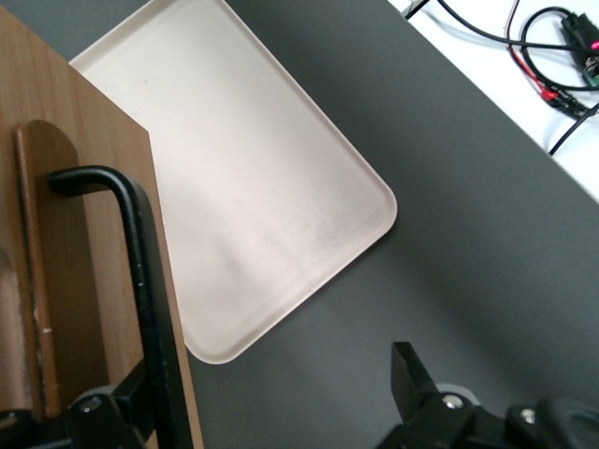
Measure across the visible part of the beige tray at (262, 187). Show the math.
Physical size: about 39.8 cm
Edges: (99, 40), (311, 295)
Size in the image = sqrt((311 - 99)^2 + (295 - 40)^2) = 332 px
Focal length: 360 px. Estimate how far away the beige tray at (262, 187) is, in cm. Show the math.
Distance = focal length * physical size / size in the image = 360 * 39.8 / 332 = 43.2 cm
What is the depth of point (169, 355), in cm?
12.3
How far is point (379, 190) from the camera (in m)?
0.40
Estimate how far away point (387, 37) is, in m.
0.42
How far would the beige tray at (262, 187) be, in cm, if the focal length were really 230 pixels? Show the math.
Distance = focal length * physical size / size in the image = 230 * 39.8 / 332 = 27.6 cm
